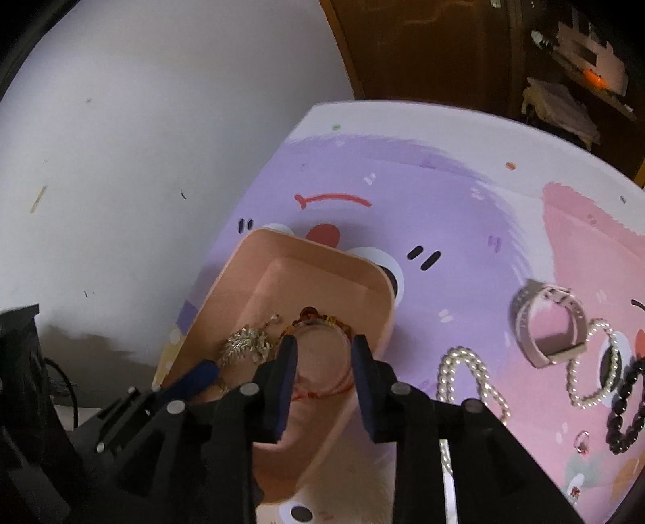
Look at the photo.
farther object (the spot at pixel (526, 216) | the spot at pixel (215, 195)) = The spot at pixel (215, 195)
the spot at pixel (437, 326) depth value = 161 mm
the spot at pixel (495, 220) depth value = 177 mm
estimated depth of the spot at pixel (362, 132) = 277 mm
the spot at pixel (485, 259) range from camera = 167 mm
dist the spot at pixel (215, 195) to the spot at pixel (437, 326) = 724 mm
